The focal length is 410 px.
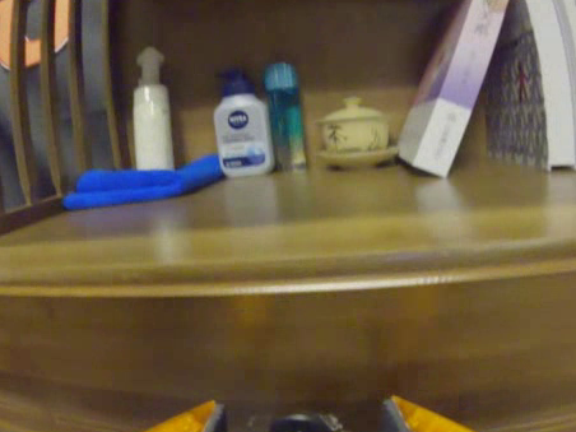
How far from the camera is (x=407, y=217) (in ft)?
0.604

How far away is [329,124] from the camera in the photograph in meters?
0.394

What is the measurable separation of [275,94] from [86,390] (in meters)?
0.378

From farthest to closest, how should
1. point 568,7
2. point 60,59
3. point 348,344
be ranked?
point 60,59 → point 568,7 → point 348,344

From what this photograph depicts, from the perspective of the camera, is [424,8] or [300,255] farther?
[424,8]

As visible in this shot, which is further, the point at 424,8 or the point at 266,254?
the point at 424,8

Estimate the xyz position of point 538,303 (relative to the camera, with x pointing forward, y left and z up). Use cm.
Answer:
(12.1, -8.8, -3.4)

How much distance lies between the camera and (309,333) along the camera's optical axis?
136 millimetres

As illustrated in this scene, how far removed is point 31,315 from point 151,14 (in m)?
0.480

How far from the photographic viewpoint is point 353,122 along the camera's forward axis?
385 mm

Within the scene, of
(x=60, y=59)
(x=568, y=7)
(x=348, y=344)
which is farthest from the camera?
(x=60, y=59)

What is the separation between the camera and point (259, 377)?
144mm

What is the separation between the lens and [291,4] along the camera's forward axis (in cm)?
43.7

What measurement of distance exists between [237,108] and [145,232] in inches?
10.17

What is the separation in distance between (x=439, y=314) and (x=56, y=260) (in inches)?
6.99

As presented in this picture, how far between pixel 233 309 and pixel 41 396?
14.1 cm

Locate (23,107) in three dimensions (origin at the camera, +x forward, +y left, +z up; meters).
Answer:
(0.322, 0.255, 0.124)

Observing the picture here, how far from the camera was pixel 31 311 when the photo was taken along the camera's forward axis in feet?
0.515

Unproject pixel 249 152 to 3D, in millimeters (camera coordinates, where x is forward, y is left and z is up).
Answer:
(450, 43, 81)

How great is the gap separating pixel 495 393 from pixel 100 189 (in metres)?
0.379

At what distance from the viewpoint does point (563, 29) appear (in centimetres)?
25.2

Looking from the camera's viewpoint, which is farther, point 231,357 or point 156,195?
point 156,195

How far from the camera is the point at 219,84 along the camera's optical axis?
1.571ft
